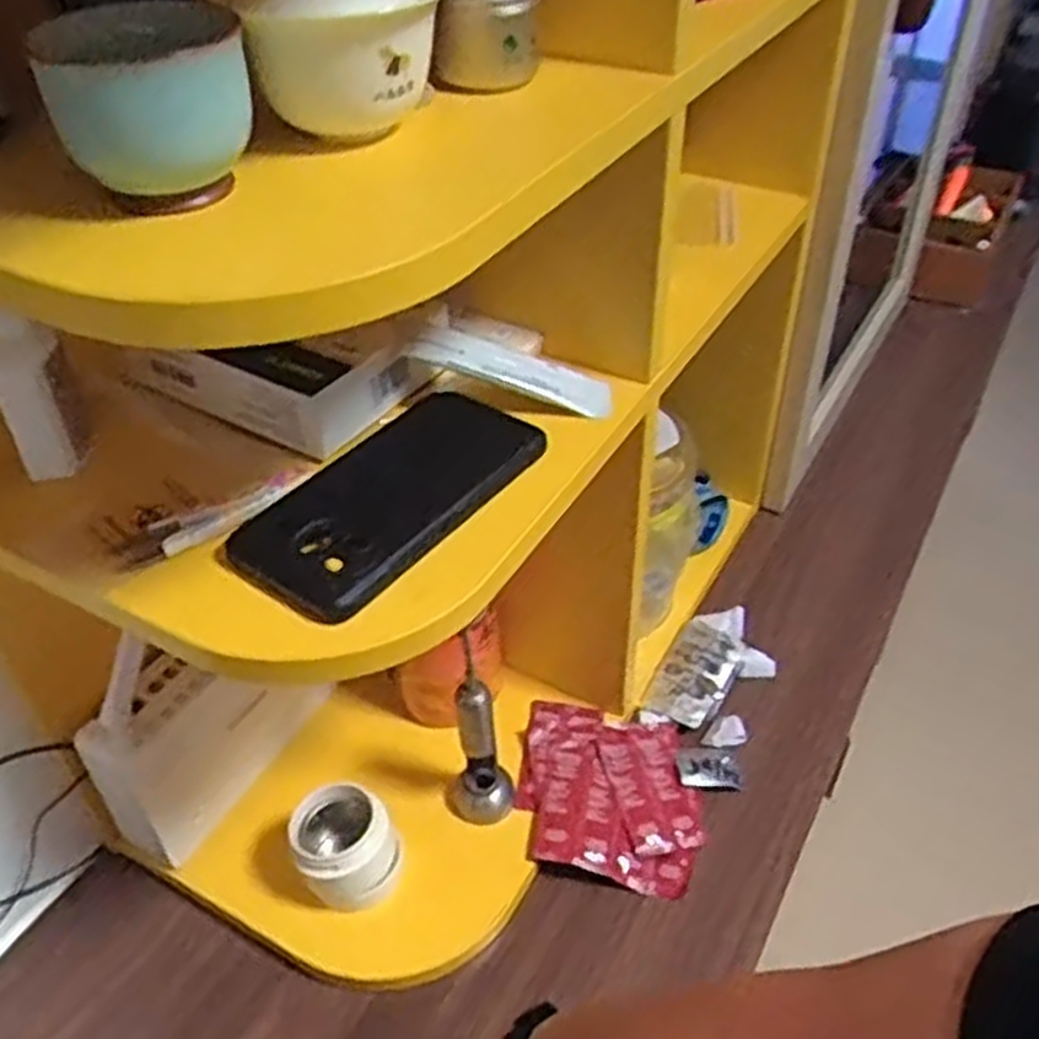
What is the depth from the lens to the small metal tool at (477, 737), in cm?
66.9
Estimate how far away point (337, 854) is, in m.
0.635
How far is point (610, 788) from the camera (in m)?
0.723
